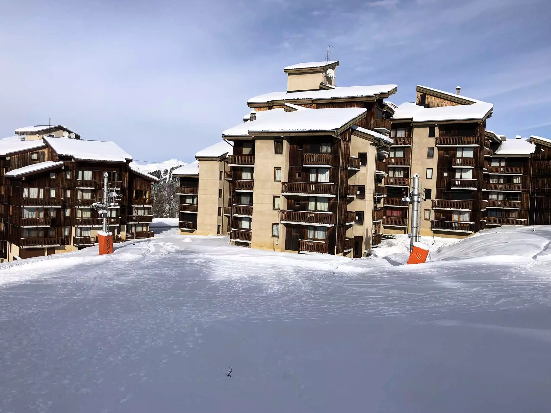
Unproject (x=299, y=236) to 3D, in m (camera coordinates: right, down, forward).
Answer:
(2.29, 2.85, 37.22)

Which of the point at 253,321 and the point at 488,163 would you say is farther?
the point at 488,163

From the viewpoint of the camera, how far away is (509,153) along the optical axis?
5448 centimetres

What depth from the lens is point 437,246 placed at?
149ft

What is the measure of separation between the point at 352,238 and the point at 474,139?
20.6m

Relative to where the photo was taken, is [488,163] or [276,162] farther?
[488,163]

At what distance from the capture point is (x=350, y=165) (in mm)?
37731

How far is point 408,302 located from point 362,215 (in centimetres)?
2727

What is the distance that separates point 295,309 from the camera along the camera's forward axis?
51.1ft

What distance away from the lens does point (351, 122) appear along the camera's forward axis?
120 ft

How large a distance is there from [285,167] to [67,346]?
28.0 meters

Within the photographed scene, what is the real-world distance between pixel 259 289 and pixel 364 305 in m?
6.10

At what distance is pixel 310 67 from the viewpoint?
168 ft

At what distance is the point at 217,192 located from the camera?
180 ft

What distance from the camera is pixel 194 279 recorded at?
22.2m

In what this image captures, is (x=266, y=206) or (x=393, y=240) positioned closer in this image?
(x=266, y=206)

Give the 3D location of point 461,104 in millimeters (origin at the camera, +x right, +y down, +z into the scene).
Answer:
(25217, -13814, 53119)

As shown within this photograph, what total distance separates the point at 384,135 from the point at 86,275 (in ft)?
114

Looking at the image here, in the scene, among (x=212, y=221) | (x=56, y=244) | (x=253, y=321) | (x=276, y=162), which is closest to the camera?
(x=253, y=321)

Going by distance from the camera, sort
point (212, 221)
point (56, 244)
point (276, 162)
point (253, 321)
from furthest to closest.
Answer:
point (212, 221), point (56, 244), point (276, 162), point (253, 321)

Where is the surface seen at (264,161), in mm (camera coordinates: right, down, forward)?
(-1048, -4475, 38938)

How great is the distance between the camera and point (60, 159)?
46.4 meters

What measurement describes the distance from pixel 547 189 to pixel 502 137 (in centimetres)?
1034
